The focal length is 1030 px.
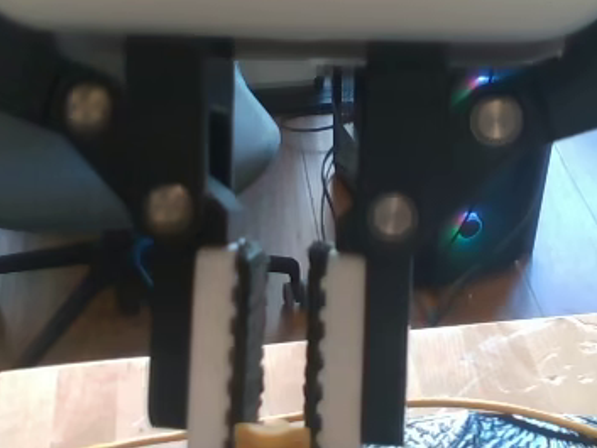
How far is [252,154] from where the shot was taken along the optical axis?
1482 millimetres

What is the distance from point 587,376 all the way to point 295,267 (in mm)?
1203

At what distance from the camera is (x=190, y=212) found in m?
0.143

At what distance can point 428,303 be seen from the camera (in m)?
1.878

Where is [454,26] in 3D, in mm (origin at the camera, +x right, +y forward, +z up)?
(17, 114, 22)

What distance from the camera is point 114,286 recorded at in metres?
1.767

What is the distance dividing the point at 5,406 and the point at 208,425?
0.609 metres

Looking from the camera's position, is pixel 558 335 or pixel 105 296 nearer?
pixel 558 335

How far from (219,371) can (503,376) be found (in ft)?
1.967

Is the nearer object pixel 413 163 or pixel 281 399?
pixel 413 163

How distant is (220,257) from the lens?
144mm

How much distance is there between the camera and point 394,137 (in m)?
0.137

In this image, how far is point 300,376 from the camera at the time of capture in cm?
72.8

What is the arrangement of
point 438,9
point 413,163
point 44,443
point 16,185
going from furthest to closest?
point 16,185, point 44,443, point 413,163, point 438,9

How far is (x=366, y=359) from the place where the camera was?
14.3cm

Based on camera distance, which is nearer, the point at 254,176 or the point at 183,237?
the point at 183,237

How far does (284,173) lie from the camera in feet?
7.383

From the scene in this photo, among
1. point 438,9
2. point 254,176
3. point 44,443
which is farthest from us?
point 254,176

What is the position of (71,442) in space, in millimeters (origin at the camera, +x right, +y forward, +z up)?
(-151, 685, -146)

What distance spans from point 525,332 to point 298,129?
1672 millimetres

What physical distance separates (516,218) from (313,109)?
0.737 metres

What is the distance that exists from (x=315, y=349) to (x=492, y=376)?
0.596 m

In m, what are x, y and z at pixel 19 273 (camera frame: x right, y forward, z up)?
(-0.518, 1.914, -0.091)
